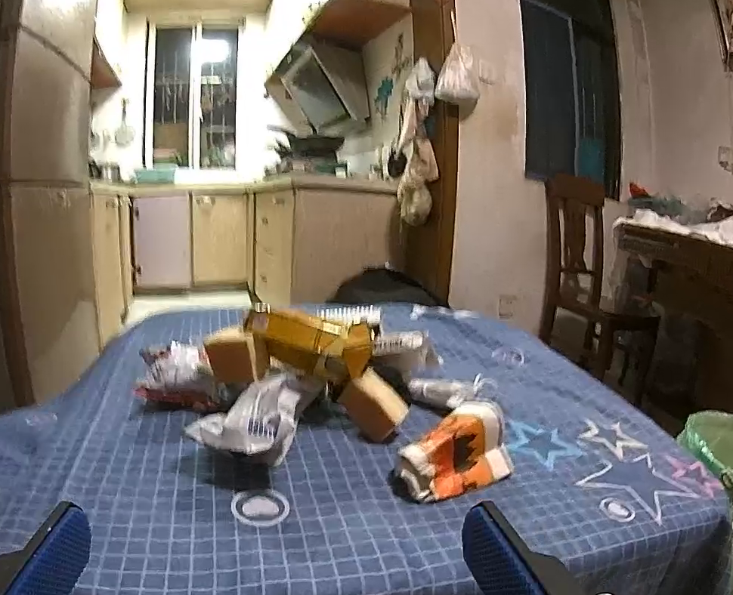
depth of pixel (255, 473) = 29.2 centimetres
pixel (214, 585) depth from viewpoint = 19.0 centimetres
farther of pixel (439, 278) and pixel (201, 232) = pixel (201, 232)
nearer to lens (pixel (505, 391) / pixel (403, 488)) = pixel (403, 488)
